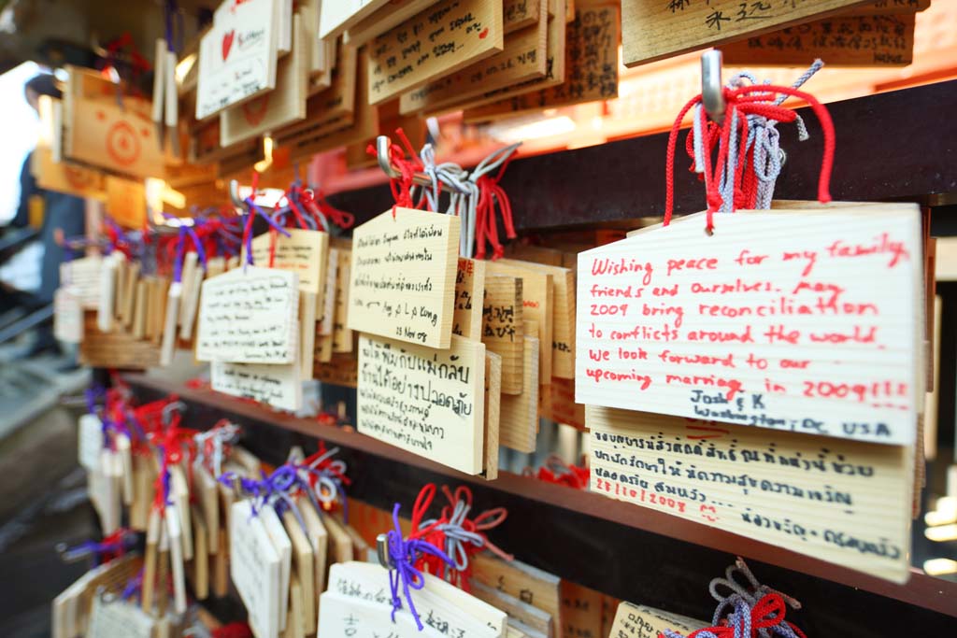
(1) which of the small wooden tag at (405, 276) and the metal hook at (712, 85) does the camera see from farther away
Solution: The small wooden tag lies farther out.
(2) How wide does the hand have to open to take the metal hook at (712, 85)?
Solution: Maybe 8 millimetres.
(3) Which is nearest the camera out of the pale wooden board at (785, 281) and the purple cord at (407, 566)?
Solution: The pale wooden board is nearer.
